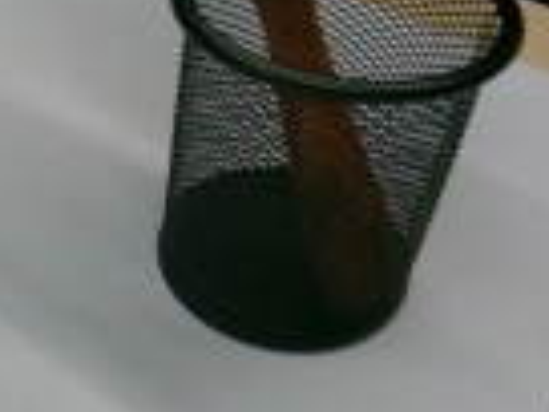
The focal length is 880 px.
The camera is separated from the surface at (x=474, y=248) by 32.5 cm.
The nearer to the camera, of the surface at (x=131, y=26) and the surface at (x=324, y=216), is the surface at (x=324, y=216).
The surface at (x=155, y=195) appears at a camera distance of 31.9 cm.
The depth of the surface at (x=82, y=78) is 36.7 cm.
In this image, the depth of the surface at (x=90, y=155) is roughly 33.1 cm.
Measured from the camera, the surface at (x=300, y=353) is 27.6 cm away.
